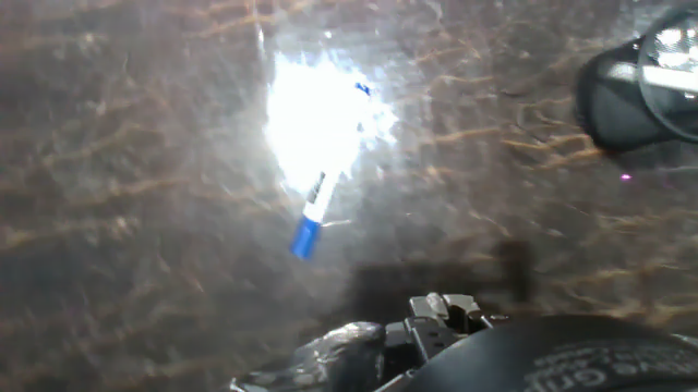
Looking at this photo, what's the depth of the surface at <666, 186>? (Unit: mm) about 406 mm
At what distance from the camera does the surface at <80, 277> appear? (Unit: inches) about 15.6 in
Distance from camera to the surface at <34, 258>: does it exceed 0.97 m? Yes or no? no
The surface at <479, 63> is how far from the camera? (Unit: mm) about 401 mm
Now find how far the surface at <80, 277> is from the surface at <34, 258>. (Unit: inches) about 1.5 in
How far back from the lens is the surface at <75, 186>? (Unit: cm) about 39.5 cm
